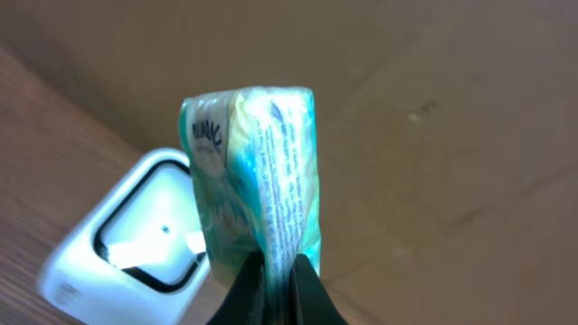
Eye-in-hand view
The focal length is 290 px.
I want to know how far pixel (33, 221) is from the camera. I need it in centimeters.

23.3 cm

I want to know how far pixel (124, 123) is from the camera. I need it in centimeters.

32.4 cm

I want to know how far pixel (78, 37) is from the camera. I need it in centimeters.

27.7 cm

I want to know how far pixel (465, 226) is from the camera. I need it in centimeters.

25.1 cm

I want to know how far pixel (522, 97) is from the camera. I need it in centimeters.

18.1 cm

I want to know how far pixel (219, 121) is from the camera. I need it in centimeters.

7.9 cm

